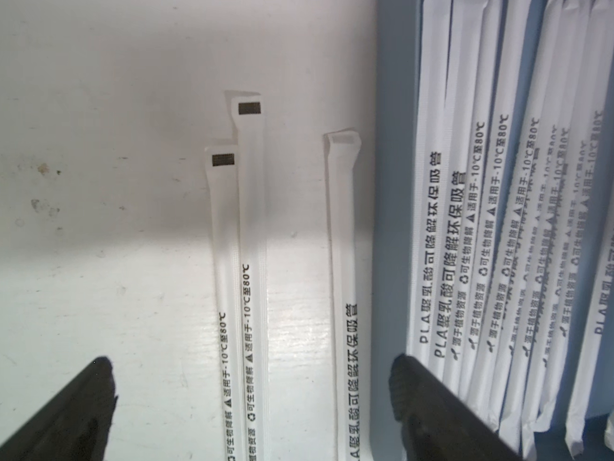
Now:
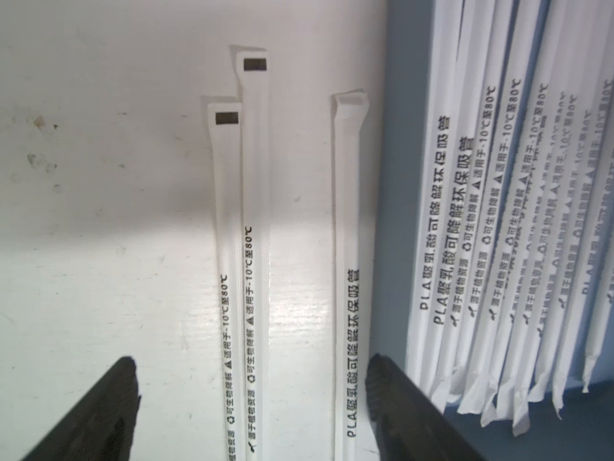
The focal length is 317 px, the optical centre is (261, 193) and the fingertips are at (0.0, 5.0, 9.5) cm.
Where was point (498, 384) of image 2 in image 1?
[499, 418]
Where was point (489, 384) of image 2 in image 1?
[489, 418]
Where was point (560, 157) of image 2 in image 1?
[554, 188]
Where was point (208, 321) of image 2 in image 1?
[208, 359]
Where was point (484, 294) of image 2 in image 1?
[483, 325]
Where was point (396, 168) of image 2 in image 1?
[389, 205]
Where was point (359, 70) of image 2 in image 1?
[351, 111]
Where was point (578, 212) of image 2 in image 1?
[576, 240]
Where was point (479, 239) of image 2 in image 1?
[475, 271]
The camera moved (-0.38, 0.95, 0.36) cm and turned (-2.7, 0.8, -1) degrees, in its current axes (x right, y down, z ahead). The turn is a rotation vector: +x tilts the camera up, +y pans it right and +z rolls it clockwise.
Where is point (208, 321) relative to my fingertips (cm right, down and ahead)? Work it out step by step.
Match in image 1: (208, 359)
Lens distortion: small, but non-square pixels can throw off triangulation
Estimated depth ≈ 15.4 cm
Right of the camera ≈ -2.6 cm
Down from the camera ≈ 5.8 cm
Offset = (right, down, depth) - fingertips = (-2.6, 5.8, 15.4) - (0.0, 5.0, 9.5) = (-2.6, 0.8, 5.9) cm
Between the fingers? no
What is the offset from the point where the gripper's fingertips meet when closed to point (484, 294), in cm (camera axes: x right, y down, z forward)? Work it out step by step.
Match in image 1: (483, 325)
Lens distortion: small
Without the rotation = (483, 325) rotated by (2.7, -0.8, 1) degrees = (470, 310)
Shift in y = 310 - 294 = 16 px
Pixels from centre = 310 - 193 = 117 px
Depth = (focal length · move down - pixels from centre · move ahead) / shift = (317 · 0.95 - 117 · 0.36) / 16 = (301.15 - 42.12) / 16 = 259.03 / 16 = 16.2 cm
Right of the camera ≈ 11.5 cm
Down from the camera ≈ 4.8 cm
Offset = (right, down, depth) - fingertips = (11.5, 4.8, 16.2) - (0.0, 5.0, 9.5) = (11.5, -0.2, 6.7) cm
Between the fingers? no
